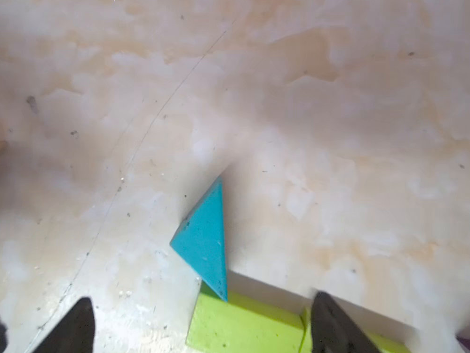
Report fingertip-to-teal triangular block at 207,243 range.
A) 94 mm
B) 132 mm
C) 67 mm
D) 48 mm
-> C)
